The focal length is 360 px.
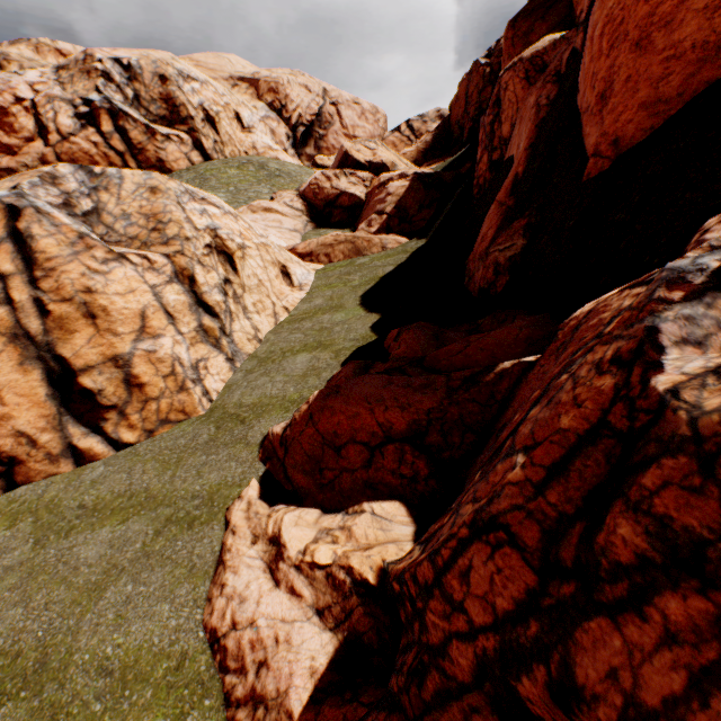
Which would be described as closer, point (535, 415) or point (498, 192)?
point (535, 415)

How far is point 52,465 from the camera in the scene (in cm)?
952

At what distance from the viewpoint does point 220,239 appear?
1372 cm

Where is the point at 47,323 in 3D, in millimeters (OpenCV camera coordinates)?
(-8442, -989, 9734)

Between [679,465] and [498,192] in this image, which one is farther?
[498,192]

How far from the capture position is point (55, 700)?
521 centimetres

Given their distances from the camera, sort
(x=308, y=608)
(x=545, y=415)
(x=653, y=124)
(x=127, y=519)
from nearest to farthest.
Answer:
(x=545, y=415) < (x=308, y=608) < (x=653, y=124) < (x=127, y=519)

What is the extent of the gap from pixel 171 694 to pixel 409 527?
4.04 metres

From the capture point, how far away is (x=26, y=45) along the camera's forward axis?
52625mm

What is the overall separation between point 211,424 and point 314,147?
243 feet

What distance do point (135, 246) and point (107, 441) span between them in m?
6.33

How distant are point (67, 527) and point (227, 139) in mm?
58782

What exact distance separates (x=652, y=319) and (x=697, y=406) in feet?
3.20

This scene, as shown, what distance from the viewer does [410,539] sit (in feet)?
18.9

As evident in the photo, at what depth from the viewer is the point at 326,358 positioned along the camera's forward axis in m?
11.9

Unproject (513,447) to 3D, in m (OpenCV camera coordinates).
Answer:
(1.51, 0.86, 3.57)

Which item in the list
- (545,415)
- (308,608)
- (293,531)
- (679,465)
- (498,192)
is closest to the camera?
(679,465)

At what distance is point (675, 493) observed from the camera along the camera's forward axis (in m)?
1.98

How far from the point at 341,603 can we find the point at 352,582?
30cm

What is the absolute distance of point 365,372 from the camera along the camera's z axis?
1019 cm

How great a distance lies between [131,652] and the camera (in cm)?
554

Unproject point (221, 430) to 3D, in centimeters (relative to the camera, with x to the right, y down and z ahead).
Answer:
(-377, 191, 978)

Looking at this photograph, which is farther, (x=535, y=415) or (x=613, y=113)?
(x=613, y=113)
